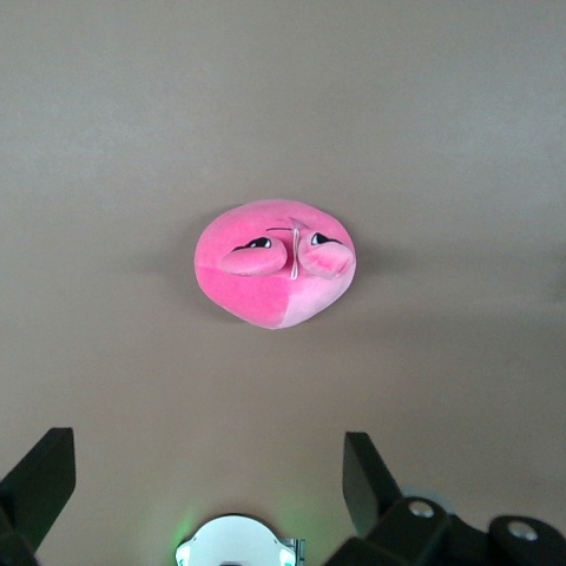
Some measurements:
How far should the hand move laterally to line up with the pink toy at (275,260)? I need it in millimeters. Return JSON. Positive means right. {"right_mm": 43}
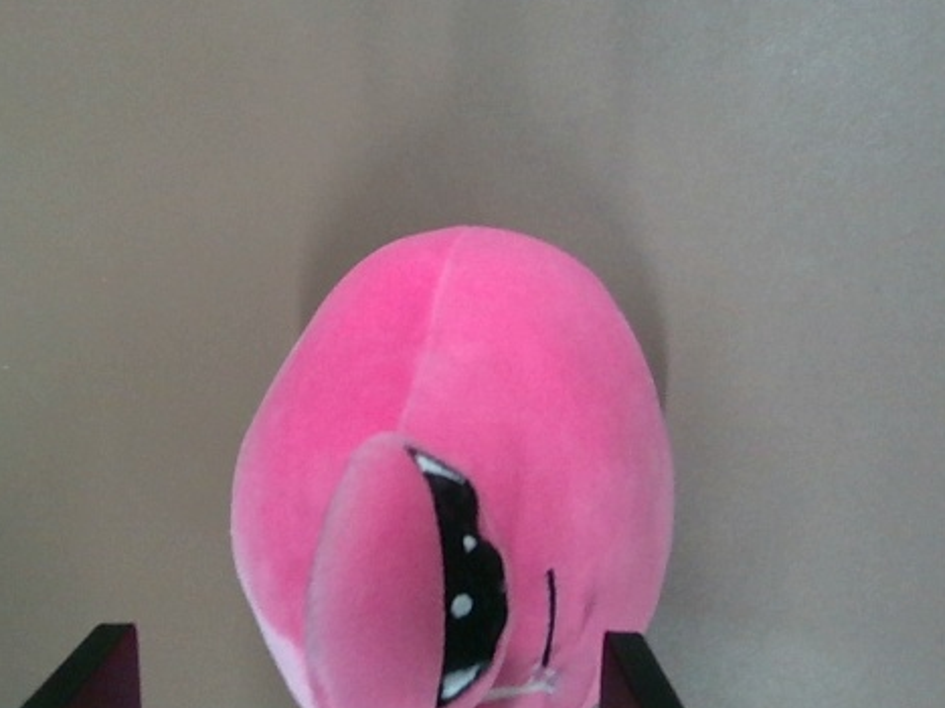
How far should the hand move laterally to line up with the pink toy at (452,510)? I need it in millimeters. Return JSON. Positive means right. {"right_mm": 16}
